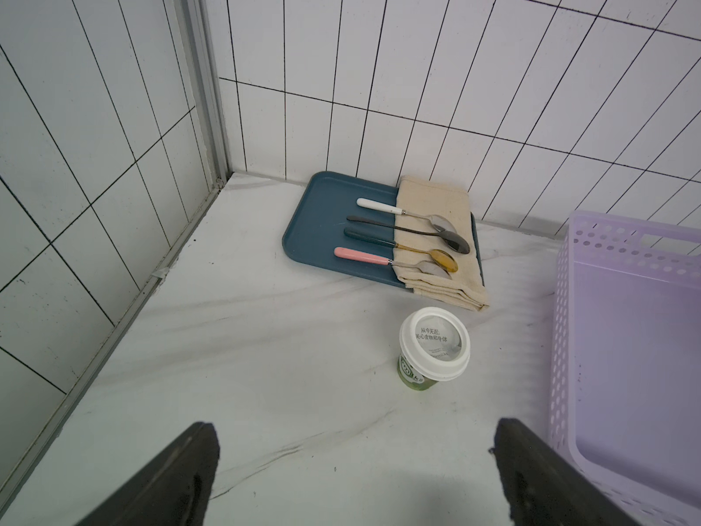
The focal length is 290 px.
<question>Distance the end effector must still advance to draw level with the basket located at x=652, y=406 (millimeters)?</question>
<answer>The remaining forward travel before the fingers are even with the basket located at x=652, y=406 is 167 millimeters.</answer>
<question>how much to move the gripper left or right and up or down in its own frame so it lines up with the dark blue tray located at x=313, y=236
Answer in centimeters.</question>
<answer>Aligning the claw with the dark blue tray located at x=313, y=236 in the tool frame takes 4.9 centimeters left and 8.6 centimeters down.</answer>
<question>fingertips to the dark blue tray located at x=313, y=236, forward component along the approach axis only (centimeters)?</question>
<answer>The gripper's remaining advance to be level with the dark blue tray located at x=313, y=236 is 37.2 centimeters.</answer>
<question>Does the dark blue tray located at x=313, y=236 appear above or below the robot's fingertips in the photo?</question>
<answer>The dark blue tray located at x=313, y=236 appears above the robot's fingertips in the photo.</answer>
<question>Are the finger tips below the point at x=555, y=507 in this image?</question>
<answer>No.</answer>
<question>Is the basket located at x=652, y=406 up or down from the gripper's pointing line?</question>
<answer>For pointing at the basket located at x=652, y=406, the required vertical shift in the tool frame is down.</answer>
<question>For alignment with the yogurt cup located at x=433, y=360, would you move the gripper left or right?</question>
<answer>The yogurt cup located at x=433, y=360 is positioned to the gripper's right.</answer>
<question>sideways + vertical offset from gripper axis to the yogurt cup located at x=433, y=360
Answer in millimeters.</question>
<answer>To line the gripper up with the yogurt cup located at x=433, y=360 in its own frame, it should move 83 millimeters right and 113 millimeters down.</answer>
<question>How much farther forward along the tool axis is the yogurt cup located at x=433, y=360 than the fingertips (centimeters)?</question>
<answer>In the gripper's forward direction, the gap from the tips to the yogurt cup located at x=433, y=360 measures 14.7 centimeters.</answer>
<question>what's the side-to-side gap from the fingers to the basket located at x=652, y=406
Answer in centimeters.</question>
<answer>Laterally, the basket located at x=652, y=406 lies away from the gripper tips by 34.9 centimeters right.</answer>
